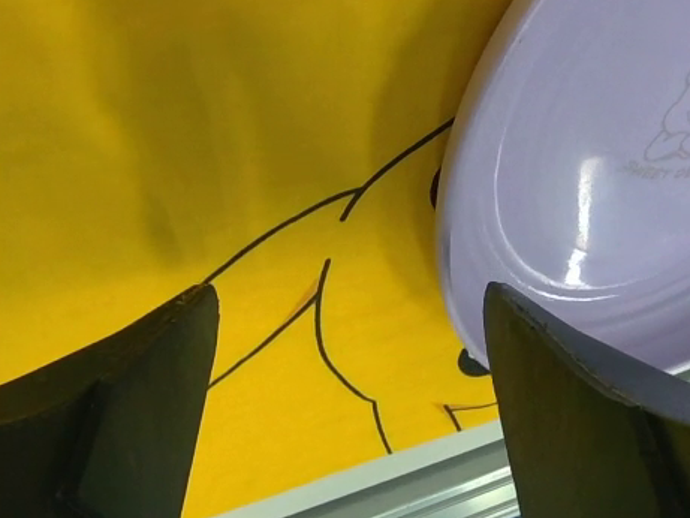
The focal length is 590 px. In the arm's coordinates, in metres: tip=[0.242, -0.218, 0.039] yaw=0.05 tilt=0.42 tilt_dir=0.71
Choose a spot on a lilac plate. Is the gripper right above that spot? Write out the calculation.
Lilac plate: at (630, 163)
Where the gripper would land: (319, 242)
Error right in the picture ≈ 0.103 m
Error up in the picture ≈ 0.008 m
Picture right, in the arm's axes = (cos(yaw), sin(yaw)) = (cos(0.05), sin(0.05)) = (0.999, 0.050)
Picture up, in the arm's axes = (-sin(yaw), cos(yaw)) = (-0.050, 0.999)
Move = error right * picture right + error up * picture up = 0.103 * (0.999, 0.050) + 0.008 * (-0.050, 0.999) = (0.102, 0.013) m
New position = tip + move = (0.242, -0.218) + (0.102, 0.013) = (0.344, -0.205) m
Distance to move = sqrt(0.102^2 + 0.013^2) = 0.103 m
Lined up (within 0.02 m)? 0.103 >= 0.02, so no
